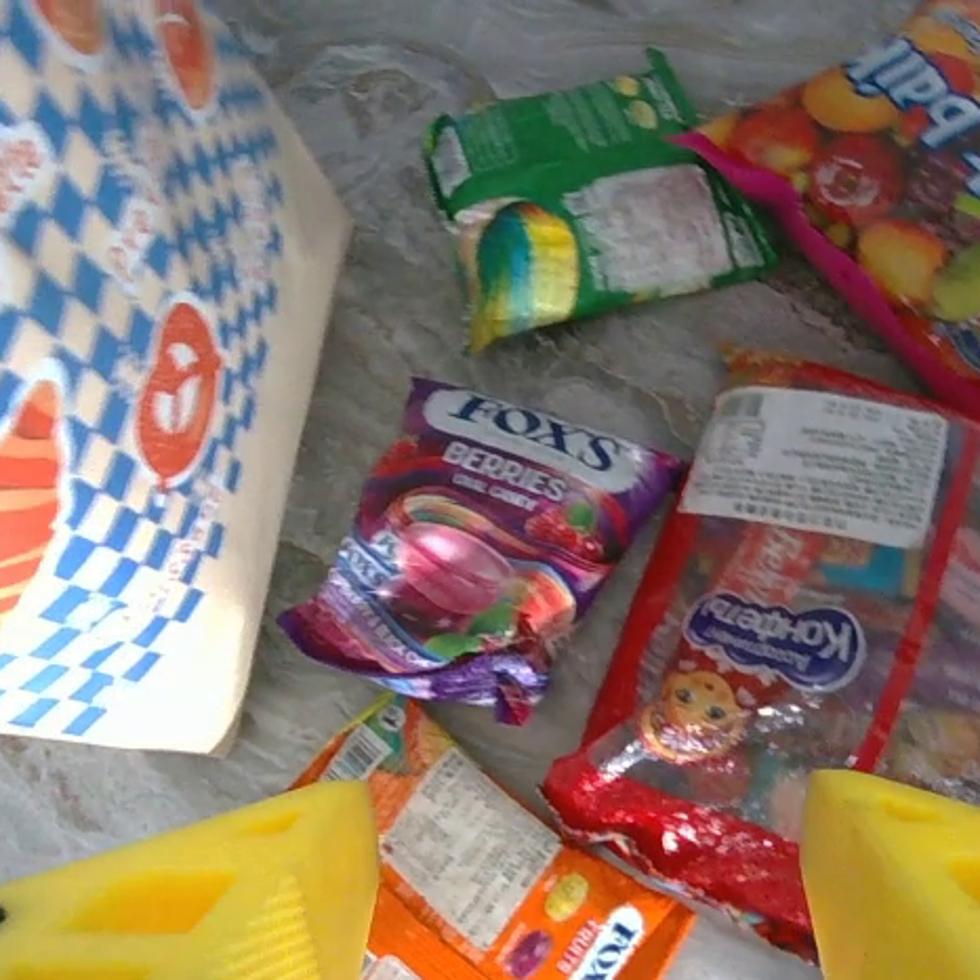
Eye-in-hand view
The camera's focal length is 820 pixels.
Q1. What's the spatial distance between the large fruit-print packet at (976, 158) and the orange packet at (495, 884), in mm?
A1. about 357 mm

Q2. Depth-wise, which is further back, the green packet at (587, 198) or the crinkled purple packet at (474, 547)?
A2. the green packet

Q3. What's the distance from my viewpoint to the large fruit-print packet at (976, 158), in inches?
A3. about 13.8 in

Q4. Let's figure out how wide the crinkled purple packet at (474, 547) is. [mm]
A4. about 104 mm

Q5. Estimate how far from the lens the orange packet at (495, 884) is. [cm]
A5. about 30.2 cm

